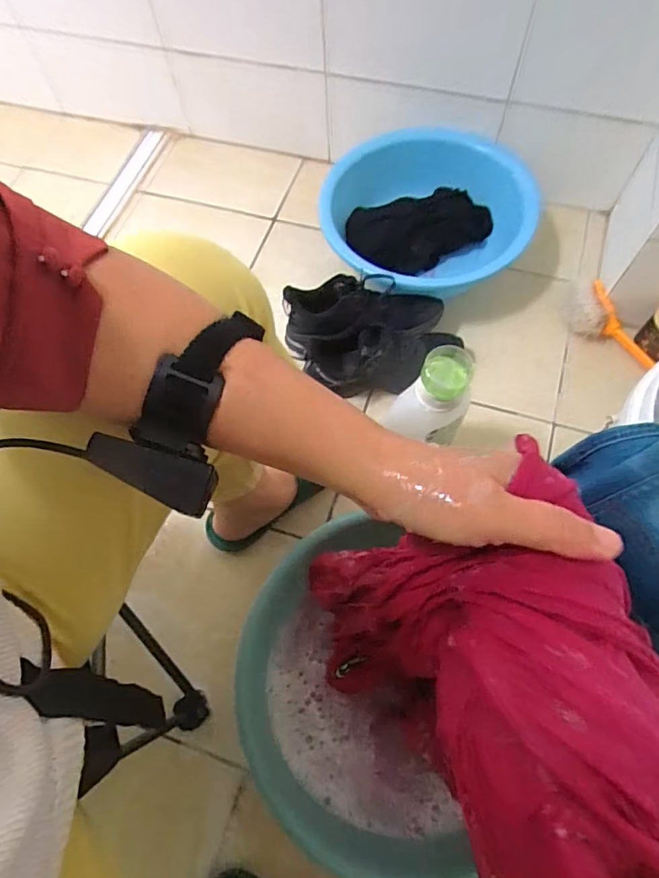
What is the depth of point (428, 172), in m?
0.85
